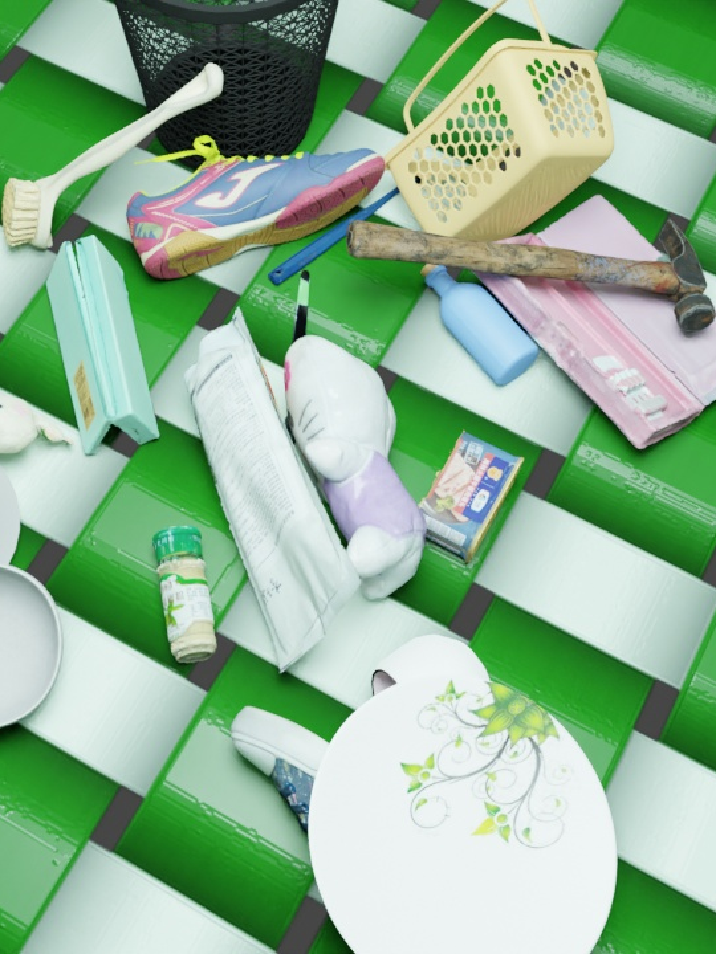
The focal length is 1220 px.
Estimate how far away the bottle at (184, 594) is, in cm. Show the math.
Opposite edges: (174, 526), (196, 663)
Actual size: about 11.4 cm
Size in the image = sqrt((196 - 174)^2 + (663 - 526)^2) = 139 px
Distance = focal length * actual size / size in the image = 1220 * 11.4 / 139 = 100.1 cm
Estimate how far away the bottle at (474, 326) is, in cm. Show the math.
Opposite edges: (425, 268), (524, 373)
Actual size: about 13.0 cm
Size in the image = sqrt((524 - 425)^2 + (373 - 268)^2) = 144 px
Distance = focal length * actual size / size in the image = 1220 * 13.0 / 144 = 110.1 cm
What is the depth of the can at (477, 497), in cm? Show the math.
Opposite edges: (490, 444), (436, 545)
Actual size: about 9.7 cm
Size in the image = sqrt((490 - 436)^2 + (545 - 444)^2) = 115 px
Distance = focal length * actual size / size in the image = 1220 * 9.7 / 115 = 102.9 cm
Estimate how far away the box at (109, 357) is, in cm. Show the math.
Opposite edges: (91, 234), (139, 443)
Actual size: about 19.1 cm
Size in the image = sqrt((139 - 91)^2 + (443 - 234)^2) = 214 px
Distance = focal length * actual size / size in the image = 1220 * 19.1 / 214 = 108.9 cm
